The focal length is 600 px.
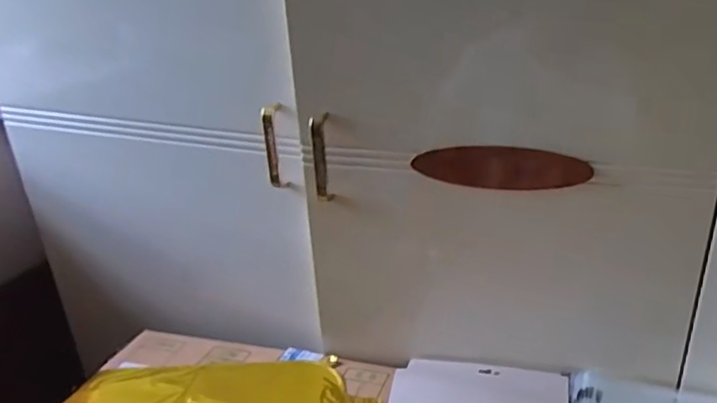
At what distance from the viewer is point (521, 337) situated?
2.450 feet

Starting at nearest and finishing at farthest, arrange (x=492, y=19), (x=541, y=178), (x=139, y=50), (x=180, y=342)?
(x=541, y=178) → (x=492, y=19) → (x=180, y=342) → (x=139, y=50)

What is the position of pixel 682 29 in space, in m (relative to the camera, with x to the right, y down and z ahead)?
(0.399, -0.212, 0.688)

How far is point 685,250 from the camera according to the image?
2.099 feet

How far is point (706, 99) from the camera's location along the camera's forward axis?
0.680m

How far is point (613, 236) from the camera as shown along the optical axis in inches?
26.54

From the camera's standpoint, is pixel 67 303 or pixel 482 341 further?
pixel 67 303

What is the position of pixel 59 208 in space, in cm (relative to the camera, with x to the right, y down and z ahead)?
(-47.5, 1.4, 107.3)

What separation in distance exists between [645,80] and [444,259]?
0.338 meters

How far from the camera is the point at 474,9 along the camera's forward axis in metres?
0.704

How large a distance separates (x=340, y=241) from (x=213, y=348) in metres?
0.253

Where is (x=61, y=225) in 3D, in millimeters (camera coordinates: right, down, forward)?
(-473, 42, 1077)

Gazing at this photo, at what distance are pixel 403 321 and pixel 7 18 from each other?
0.890 metres

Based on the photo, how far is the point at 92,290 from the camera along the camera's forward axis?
111.3cm

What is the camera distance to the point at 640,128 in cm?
71.2

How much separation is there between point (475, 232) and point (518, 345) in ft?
0.531

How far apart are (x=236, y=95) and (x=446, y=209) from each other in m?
1.059

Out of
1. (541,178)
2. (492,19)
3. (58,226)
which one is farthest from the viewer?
(58,226)

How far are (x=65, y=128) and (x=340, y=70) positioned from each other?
2.039 ft

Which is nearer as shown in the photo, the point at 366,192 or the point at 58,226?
the point at 366,192

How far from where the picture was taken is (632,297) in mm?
680

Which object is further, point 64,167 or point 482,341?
point 64,167

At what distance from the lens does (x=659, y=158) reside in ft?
2.292
